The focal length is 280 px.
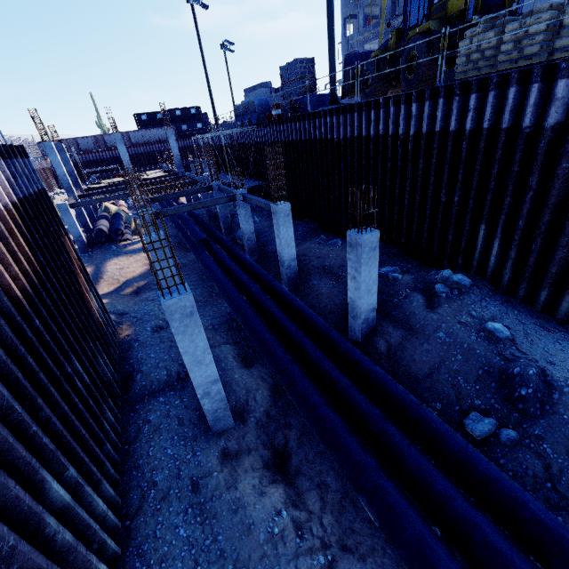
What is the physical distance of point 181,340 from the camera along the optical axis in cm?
610

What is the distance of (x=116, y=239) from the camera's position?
21.9 meters

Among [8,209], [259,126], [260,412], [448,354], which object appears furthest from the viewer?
[259,126]

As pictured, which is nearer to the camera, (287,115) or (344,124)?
(344,124)

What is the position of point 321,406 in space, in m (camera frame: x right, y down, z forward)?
(0.82, 2.72, 6.32)

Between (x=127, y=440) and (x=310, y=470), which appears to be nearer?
(x=310, y=470)

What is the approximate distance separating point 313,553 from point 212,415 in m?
3.53

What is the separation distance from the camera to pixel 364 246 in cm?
753

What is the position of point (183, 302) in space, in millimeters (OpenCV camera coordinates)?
(-2055, 371, 5793)

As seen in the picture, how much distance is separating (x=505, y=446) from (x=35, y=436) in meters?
8.95

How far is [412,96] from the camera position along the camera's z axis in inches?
383

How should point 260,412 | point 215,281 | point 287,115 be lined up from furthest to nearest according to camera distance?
point 287,115 > point 215,281 > point 260,412

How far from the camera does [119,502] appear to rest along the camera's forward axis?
251 inches

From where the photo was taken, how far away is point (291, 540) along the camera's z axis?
18.4 ft

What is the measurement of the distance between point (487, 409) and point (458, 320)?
2416mm

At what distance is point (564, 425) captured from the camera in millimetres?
5973

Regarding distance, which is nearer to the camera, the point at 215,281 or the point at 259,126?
the point at 215,281

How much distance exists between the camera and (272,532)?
5.70 meters

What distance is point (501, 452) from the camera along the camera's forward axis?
616 centimetres

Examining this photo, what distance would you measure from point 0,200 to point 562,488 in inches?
505

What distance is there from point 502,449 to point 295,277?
29.6ft

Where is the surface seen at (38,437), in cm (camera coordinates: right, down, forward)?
(-385, 240, 446)

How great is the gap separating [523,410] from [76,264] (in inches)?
519
